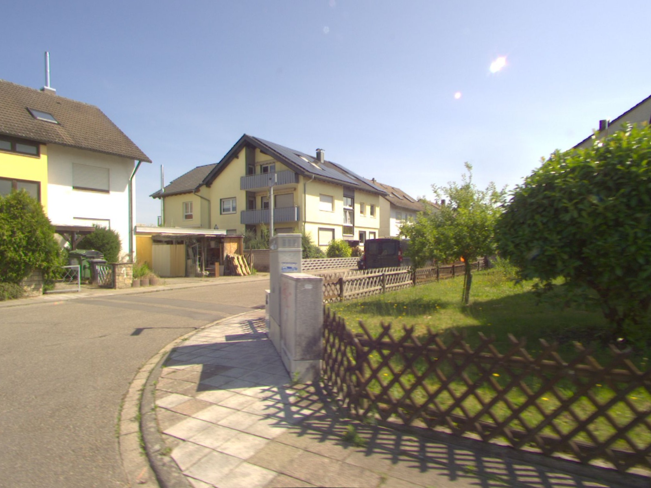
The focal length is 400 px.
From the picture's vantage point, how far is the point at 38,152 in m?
18.9

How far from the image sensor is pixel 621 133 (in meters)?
4.72

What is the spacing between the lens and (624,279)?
4476 mm

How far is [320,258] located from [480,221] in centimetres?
2106

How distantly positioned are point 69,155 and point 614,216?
931 inches

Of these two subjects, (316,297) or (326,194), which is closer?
(316,297)

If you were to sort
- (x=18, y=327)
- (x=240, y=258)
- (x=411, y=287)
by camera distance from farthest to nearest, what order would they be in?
(x=240, y=258) > (x=411, y=287) > (x=18, y=327)

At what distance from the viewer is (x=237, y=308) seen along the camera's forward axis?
10602 millimetres

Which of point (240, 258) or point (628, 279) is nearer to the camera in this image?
point (628, 279)

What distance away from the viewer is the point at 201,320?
8503mm

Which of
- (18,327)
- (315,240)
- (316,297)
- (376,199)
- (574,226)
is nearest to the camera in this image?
(316,297)

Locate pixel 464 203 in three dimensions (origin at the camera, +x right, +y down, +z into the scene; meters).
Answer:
(3.10, -0.87, 9.03)

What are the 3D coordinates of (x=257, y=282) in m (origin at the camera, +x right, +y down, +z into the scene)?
(-3.31, 1.79, 19.19)

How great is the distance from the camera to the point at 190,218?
3763 cm

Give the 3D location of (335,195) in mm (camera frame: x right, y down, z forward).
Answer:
(853, -4060, 34959)

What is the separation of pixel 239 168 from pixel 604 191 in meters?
32.6

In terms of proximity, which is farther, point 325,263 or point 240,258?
point 325,263

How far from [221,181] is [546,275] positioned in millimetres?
34022

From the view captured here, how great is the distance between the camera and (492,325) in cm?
645

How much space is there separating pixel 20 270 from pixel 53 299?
5.08 feet

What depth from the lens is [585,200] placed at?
4.56 meters

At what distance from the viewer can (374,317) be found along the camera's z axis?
746 centimetres

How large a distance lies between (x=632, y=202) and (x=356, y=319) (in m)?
4.56
